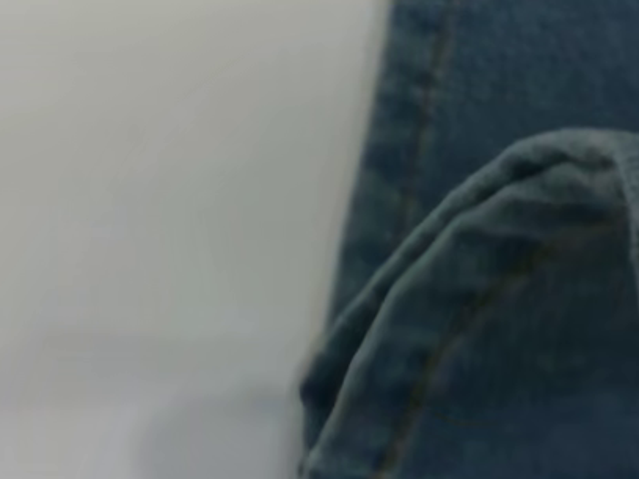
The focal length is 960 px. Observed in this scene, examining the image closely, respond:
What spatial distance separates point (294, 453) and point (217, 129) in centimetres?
8.1

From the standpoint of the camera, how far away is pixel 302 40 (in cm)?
24.8

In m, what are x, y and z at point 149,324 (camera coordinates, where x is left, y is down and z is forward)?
(0.039, 0.019, 0.221)

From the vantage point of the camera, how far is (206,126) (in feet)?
0.784

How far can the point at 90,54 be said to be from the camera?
24.4 cm

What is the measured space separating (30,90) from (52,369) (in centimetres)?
7.0

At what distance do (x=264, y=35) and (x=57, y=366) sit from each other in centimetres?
9.7

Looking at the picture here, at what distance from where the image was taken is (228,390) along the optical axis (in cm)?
21.6

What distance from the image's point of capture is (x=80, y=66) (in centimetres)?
24.3

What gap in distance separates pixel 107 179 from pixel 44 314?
3.5 cm

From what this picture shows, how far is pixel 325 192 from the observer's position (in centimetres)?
23.4

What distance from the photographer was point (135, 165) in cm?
23.5

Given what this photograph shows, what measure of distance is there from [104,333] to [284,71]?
0.079 meters

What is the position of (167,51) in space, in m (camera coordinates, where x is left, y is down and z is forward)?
(0.038, -0.047, 0.246)

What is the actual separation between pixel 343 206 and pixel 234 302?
0.035m

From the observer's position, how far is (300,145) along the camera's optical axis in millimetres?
238

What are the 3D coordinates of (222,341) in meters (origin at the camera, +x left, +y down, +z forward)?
(0.022, 0.023, 0.220)

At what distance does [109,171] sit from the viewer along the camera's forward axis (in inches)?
9.20
